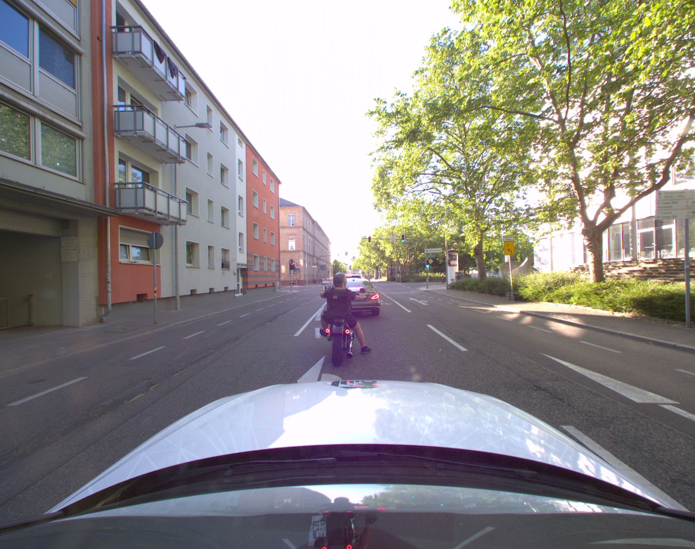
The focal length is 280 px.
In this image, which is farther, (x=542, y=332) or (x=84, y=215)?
(x=84, y=215)

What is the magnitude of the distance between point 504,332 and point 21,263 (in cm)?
1494

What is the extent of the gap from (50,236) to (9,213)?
3.95ft

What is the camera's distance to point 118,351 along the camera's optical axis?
21.1ft

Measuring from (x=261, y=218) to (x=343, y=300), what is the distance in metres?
23.0

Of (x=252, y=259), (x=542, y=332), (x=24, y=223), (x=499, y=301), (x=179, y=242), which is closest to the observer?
(x=542, y=332)

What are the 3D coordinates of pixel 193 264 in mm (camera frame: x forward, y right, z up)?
(15483, -8461, 539)

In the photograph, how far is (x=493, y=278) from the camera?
708 inches

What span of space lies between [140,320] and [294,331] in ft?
21.3

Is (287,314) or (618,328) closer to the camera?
(618,328)

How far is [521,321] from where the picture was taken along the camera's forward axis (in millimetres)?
9065

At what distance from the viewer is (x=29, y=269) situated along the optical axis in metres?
9.22

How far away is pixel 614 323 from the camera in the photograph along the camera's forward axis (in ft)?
26.2

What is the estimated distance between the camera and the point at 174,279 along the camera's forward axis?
13.3 m

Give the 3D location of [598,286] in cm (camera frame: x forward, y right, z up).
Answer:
(1047, 949, -45)

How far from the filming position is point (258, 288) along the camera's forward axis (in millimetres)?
25298

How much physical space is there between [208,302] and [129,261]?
19.4 ft

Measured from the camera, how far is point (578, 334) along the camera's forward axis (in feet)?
23.3

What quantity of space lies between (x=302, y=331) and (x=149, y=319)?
6869 mm

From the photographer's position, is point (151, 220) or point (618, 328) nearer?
point (618, 328)

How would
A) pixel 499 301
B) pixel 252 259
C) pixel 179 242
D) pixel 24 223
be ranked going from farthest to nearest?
pixel 252 259 → pixel 499 301 → pixel 179 242 → pixel 24 223

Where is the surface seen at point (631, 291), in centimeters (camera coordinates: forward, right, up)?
(906, 931, -55)

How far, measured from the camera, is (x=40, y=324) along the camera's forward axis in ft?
30.0
